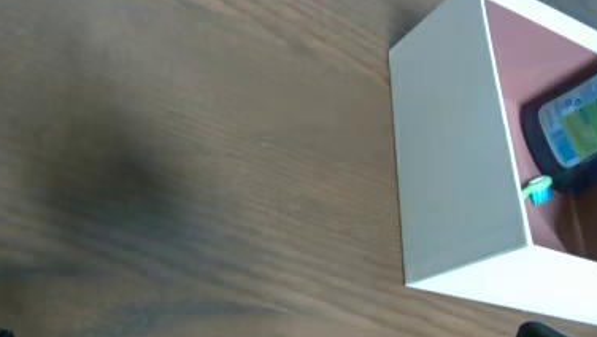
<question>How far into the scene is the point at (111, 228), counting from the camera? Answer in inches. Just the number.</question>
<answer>9.8</answer>
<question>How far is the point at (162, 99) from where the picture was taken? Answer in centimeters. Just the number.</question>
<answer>29.4</answer>
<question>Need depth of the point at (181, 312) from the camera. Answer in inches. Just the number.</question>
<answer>9.9</answer>
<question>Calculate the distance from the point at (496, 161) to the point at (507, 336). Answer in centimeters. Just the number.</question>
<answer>14.0</answer>
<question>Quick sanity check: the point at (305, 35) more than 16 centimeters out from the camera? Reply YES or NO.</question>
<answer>YES</answer>
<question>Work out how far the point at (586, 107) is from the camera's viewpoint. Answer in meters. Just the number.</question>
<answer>0.403</answer>
